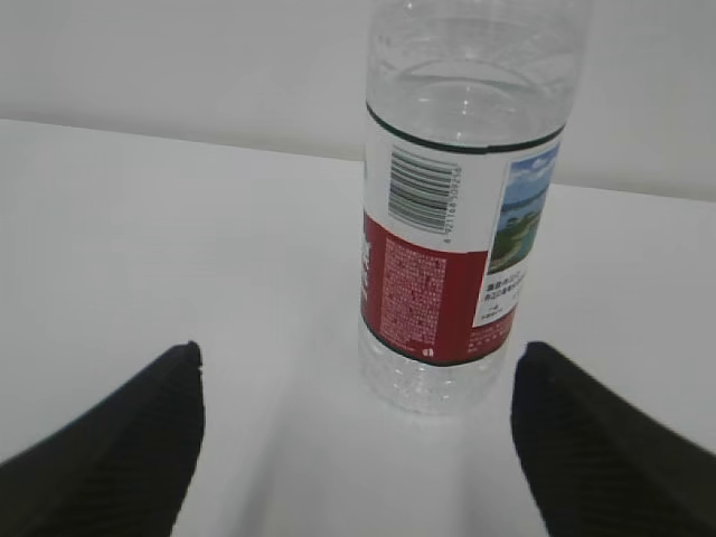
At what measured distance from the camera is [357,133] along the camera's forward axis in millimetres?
402

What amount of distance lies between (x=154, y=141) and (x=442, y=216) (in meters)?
0.31

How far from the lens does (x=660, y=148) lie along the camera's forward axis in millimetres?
370

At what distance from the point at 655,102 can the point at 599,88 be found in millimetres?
36

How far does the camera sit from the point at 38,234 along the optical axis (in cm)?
31.8

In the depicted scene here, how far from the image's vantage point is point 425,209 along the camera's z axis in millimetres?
166

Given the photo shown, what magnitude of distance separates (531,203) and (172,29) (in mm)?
309

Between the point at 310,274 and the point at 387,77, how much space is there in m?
0.16

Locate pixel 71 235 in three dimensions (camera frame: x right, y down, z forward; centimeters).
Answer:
(-16.6, -0.8, 31.8)

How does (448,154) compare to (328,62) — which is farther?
(328,62)

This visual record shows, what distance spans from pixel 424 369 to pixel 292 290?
10.1 cm

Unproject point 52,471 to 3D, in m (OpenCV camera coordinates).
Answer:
(-0.039, 0.029, 0.071)

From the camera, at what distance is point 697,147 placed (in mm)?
365

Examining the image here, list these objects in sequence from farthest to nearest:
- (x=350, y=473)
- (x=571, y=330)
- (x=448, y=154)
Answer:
1. (x=571, y=330)
2. (x=350, y=473)
3. (x=448, y=154)

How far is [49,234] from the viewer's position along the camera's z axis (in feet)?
1.04

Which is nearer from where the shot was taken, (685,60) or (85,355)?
(85,355)

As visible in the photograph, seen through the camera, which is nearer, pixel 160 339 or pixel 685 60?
pixel 160 339

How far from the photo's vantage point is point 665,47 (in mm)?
333

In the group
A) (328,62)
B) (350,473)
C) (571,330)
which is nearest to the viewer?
(350,473)

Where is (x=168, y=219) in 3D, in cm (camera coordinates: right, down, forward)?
(-11.6, -1.7, 33.3)

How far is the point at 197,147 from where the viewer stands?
1.334 feet

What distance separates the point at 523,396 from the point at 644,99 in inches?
12.41

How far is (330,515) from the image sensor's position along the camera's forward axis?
0.19 metres
